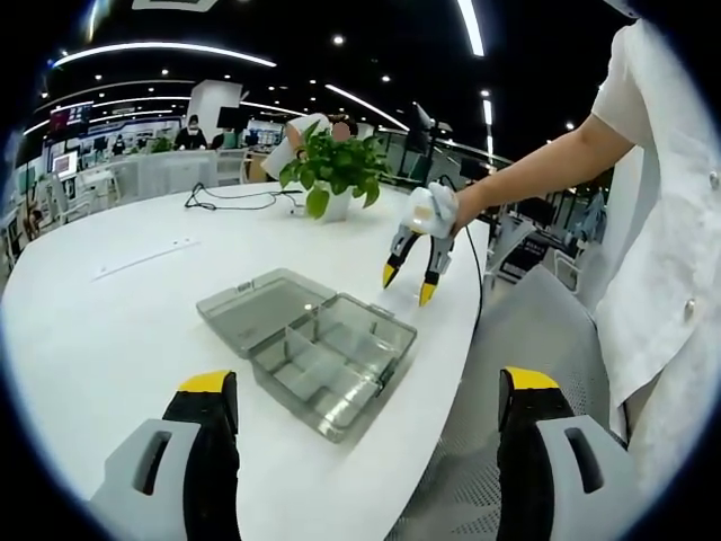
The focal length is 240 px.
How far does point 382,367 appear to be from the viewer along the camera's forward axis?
268 mm

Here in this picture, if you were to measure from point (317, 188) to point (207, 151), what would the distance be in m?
0.800

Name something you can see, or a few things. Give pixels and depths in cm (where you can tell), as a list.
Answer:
- box (350, 406)
- green potted plant (338, 168): 63.8 cm

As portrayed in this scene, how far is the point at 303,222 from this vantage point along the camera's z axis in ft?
2.241

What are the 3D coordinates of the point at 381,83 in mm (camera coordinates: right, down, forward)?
(312, -3654, 3638)

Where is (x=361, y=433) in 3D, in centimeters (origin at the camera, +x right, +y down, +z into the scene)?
(-0.4, 15.5, 18.6)

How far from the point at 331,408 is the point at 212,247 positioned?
418 millimetres

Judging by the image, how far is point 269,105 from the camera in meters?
4.328

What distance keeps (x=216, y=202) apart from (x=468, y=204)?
2.680 feet

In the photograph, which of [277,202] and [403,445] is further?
[277,202]

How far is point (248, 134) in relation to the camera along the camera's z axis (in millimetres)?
4278

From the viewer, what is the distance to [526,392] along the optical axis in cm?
7.2

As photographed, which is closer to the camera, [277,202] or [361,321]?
[361,321]

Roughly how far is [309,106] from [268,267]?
18.981 feet

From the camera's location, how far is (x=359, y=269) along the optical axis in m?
0.489

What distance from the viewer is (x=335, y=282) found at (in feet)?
1.398

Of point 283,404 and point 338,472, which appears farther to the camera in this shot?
point 283,404

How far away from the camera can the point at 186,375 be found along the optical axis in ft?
0.592
